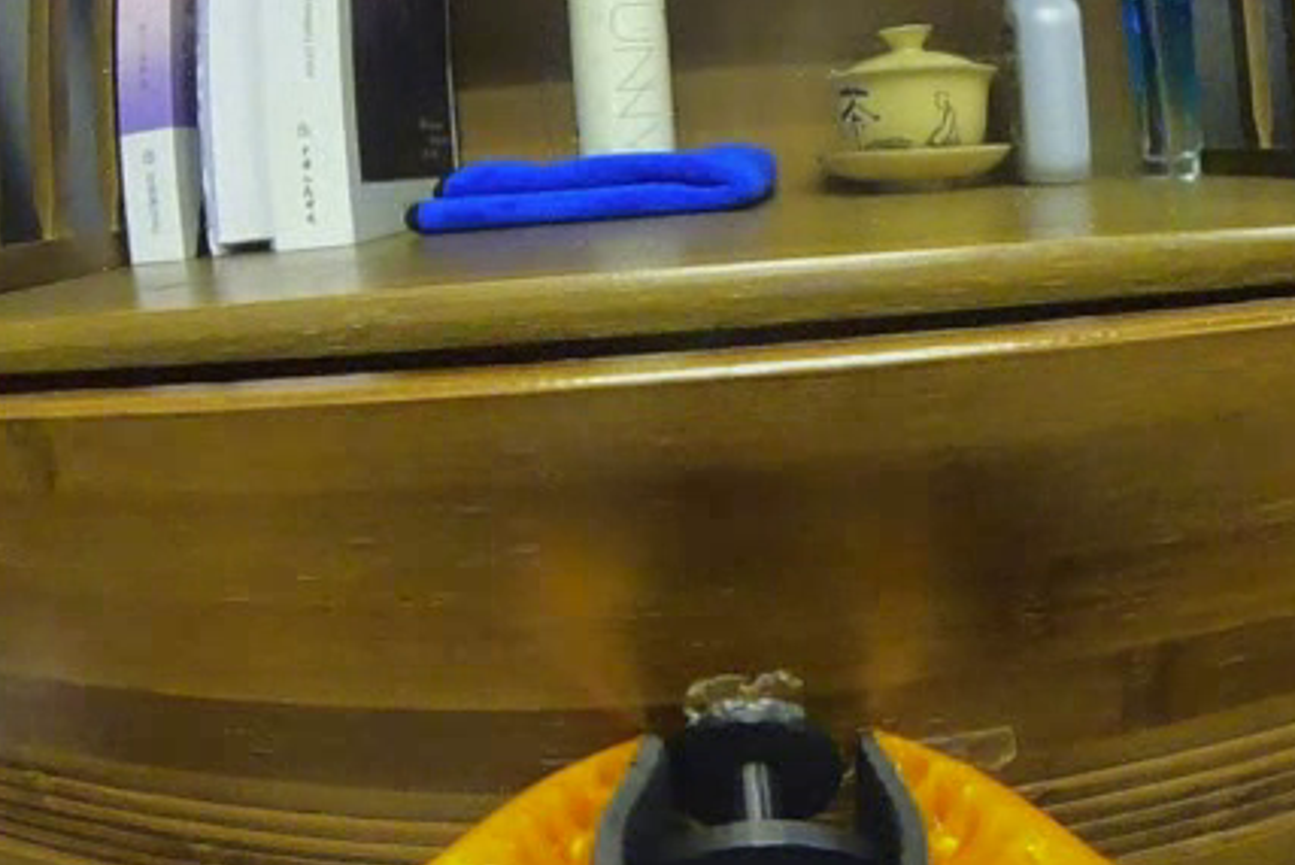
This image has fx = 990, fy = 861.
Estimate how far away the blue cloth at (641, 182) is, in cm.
39.8
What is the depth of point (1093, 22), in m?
0.52
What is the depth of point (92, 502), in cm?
14.1
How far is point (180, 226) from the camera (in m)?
0.37
